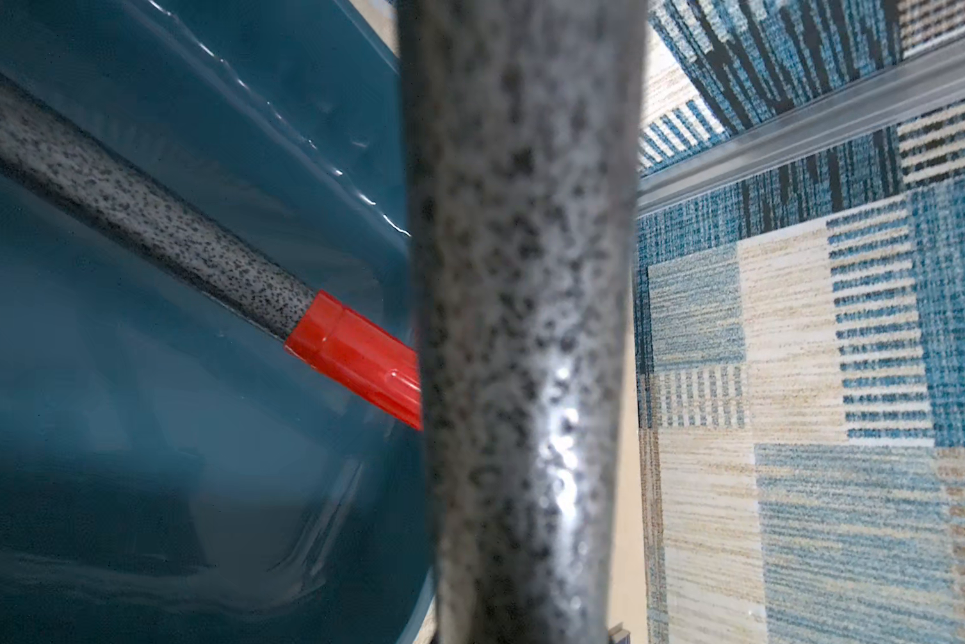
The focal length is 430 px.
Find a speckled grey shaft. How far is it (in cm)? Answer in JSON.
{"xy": [177, 233], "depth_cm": 13.3}
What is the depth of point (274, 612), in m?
0.20
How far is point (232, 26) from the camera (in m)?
0.20
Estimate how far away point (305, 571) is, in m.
0.21
